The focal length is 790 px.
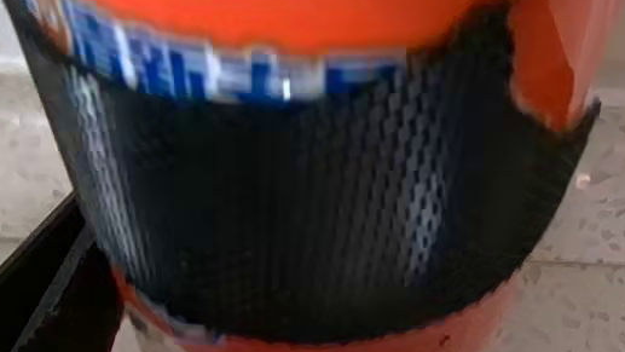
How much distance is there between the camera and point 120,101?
67mm

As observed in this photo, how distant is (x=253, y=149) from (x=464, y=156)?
1.8 centimetres

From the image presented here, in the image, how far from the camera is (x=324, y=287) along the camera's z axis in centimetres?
7.5

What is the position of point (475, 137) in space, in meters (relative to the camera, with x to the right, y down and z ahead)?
(0.014, -0.003, 0.066)

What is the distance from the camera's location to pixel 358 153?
0.213 ft

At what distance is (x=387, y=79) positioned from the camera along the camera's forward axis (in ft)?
0.20

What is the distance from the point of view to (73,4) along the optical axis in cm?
6.3

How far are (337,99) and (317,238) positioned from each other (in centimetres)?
1.5

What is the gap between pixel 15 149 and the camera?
0.18 meters

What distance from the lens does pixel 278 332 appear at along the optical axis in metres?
0.08

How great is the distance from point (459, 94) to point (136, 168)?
1.15 inches

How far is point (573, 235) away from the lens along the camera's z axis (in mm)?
197

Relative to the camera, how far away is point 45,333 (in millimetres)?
88

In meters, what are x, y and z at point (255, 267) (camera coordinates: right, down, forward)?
(-0.005, 0.009, 0.074)

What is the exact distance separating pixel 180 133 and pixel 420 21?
0.86 inches

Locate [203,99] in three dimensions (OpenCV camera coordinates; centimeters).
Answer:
(-0.8, -0.6, 6.3)
